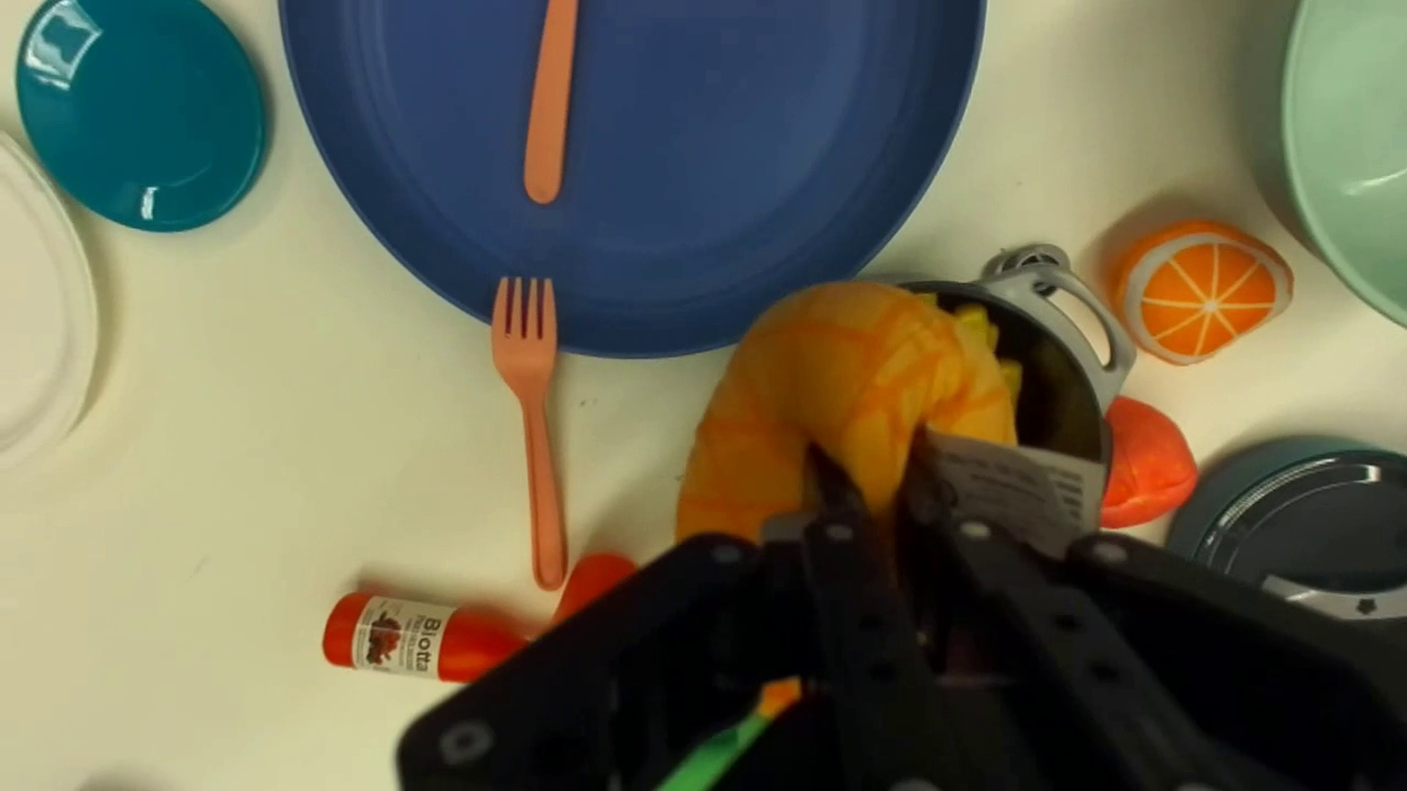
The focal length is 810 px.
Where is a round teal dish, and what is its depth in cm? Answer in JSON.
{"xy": [139, 91], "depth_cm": 32.8}
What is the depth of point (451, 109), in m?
0.32
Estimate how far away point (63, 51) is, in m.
0.32
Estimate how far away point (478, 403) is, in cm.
35.8
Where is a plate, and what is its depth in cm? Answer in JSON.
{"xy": [770, 108], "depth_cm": 31.7}
